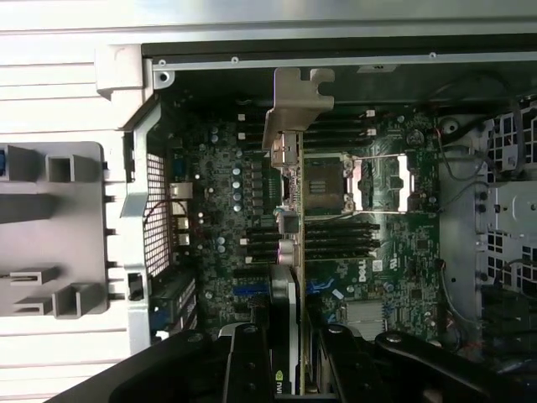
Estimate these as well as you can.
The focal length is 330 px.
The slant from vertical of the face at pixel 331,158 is 87 deg.
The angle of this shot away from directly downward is 2 deg.
